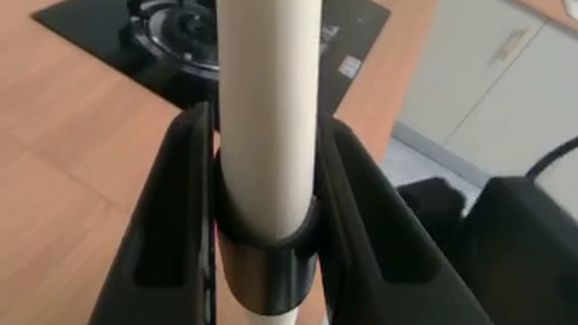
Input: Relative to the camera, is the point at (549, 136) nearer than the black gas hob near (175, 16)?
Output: No
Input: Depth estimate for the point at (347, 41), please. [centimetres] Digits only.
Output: 96.5
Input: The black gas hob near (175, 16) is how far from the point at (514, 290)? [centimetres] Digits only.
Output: 65.1
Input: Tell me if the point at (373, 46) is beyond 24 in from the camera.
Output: Yes
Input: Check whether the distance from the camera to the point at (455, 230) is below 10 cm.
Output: No
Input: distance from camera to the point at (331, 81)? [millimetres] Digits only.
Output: 842
